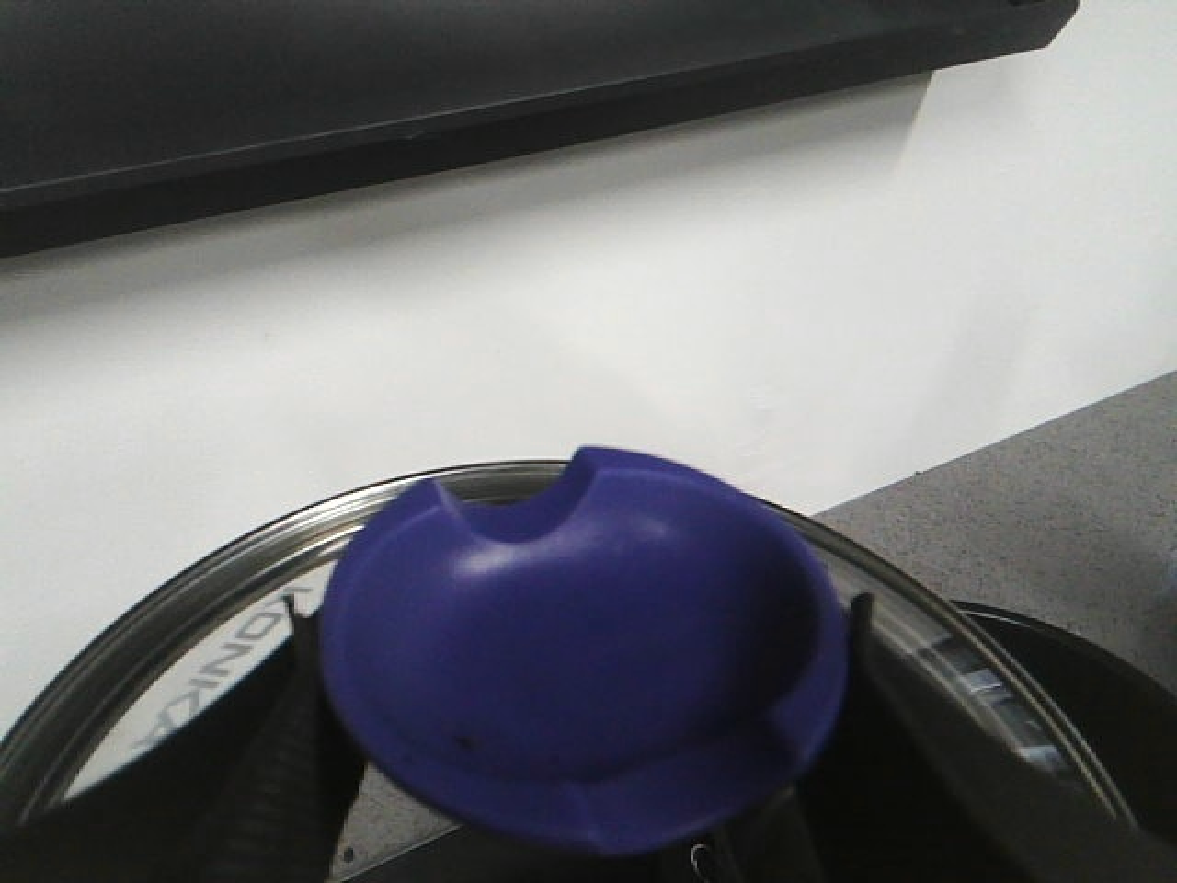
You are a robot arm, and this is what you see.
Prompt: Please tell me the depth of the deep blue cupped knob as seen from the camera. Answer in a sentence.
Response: I'd estimate 10.2 cm.

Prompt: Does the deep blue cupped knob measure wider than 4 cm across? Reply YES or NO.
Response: YES

